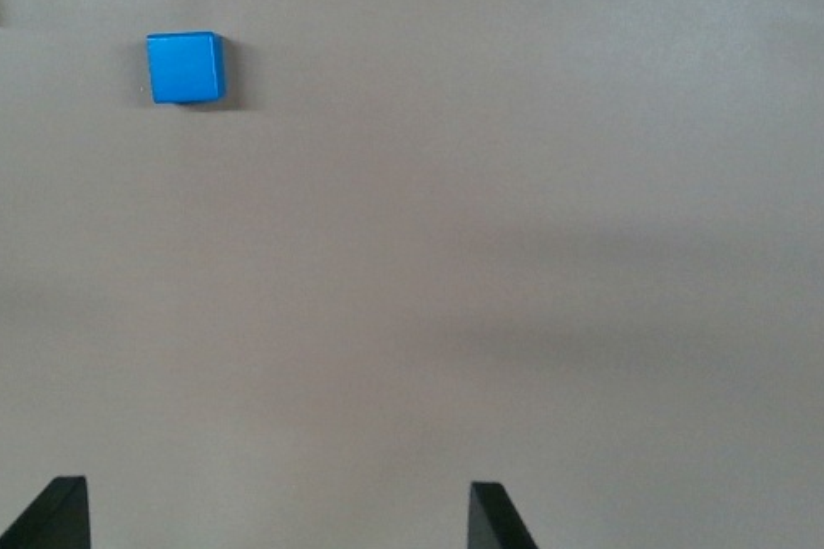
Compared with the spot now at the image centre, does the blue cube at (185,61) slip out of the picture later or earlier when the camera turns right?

Earlier.

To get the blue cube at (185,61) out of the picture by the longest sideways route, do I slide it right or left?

Right.

